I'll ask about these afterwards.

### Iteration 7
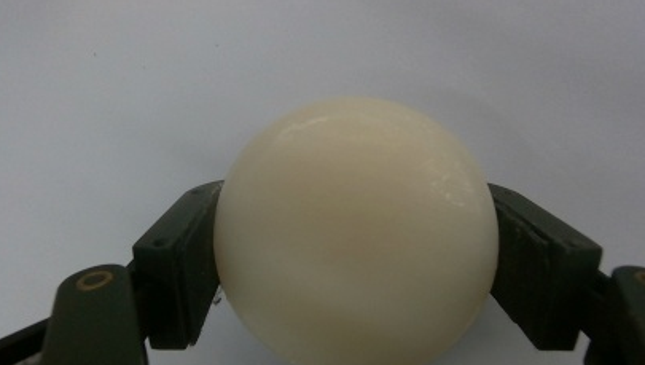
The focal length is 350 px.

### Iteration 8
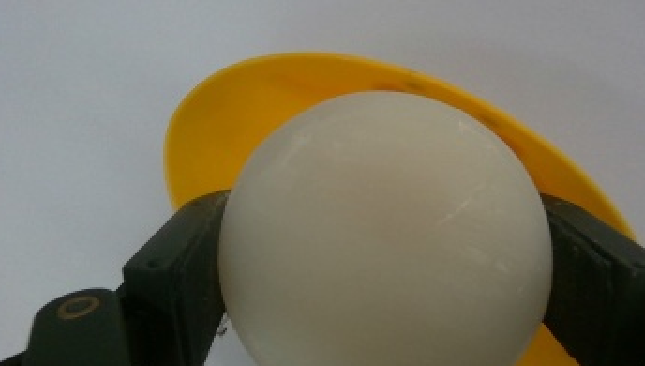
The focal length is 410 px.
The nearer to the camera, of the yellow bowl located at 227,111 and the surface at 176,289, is the surface at 176,289.
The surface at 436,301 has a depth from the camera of 0.074 m.
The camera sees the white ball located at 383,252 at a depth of 0.074 m.
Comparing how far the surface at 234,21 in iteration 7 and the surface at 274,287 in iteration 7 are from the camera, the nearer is the surface at 274,287 in iteration 7.
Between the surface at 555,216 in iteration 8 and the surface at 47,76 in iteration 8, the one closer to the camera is the surface at 555,216 in iteration 8.
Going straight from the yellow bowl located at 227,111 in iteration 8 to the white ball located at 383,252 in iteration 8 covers 0.061 m.
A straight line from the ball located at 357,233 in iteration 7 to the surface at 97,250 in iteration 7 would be 0.097 m long.
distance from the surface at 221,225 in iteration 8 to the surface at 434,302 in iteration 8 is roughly 0.046 m
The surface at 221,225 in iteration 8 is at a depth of 0.088 m.
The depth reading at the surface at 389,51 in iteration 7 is 0.107 m.
